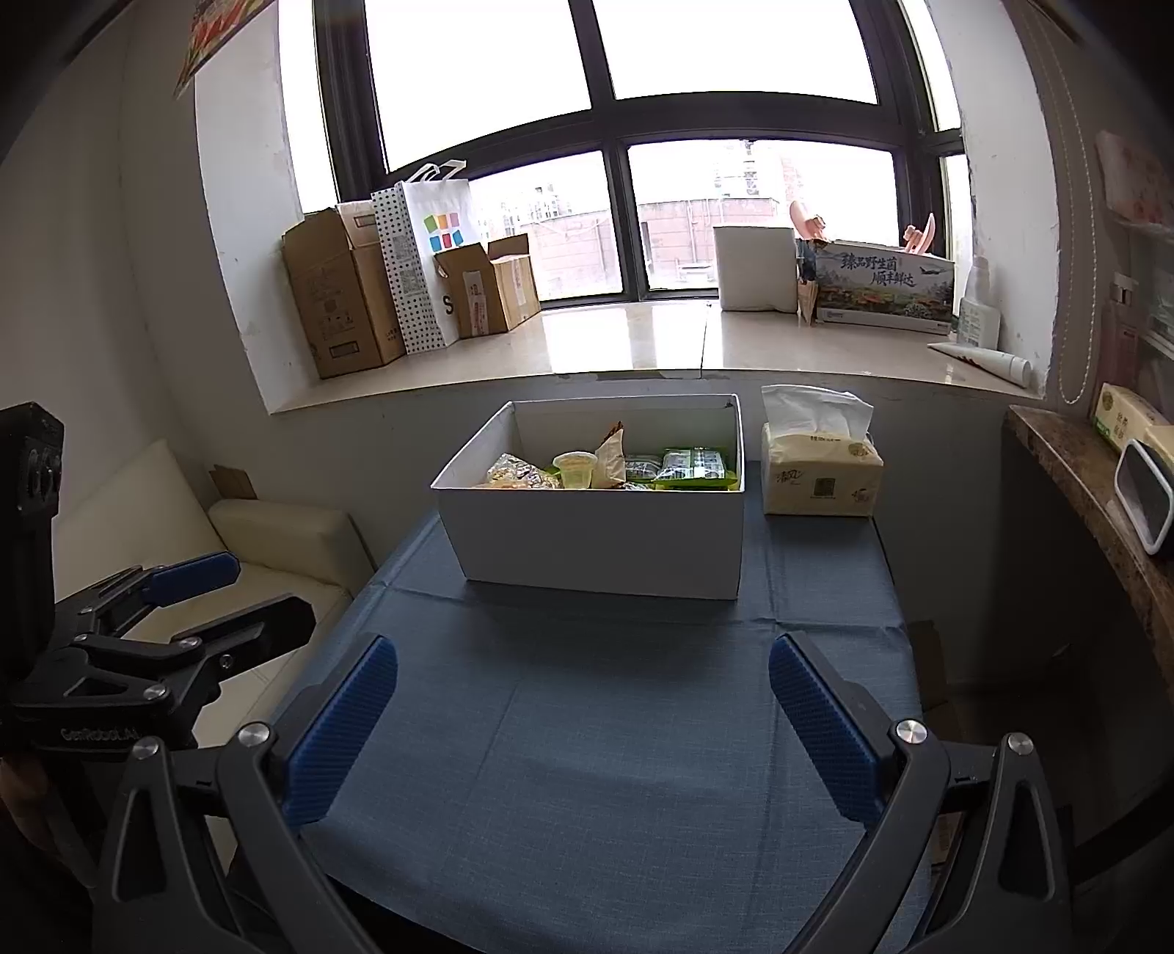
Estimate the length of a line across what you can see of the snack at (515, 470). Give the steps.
Actual span ≈ 6.9 cm
Opposite edges: (490, 467), (549, 474)
Apparent span = sqrt((549 - 490)^2 + (474 - 467)^2) = 59 px
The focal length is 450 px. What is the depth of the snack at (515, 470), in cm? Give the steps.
Depth = focal length * actual span / apparent span = 450 * 6.9 / 59 = 52.6 cm
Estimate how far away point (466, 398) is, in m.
0.672
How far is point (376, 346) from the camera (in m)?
0.875
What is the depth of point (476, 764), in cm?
30.2
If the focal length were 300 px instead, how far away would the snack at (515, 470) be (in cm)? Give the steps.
Depth = focal length * actual span / apparent span = 300 * 6.9 / 59 = 35.1 cm
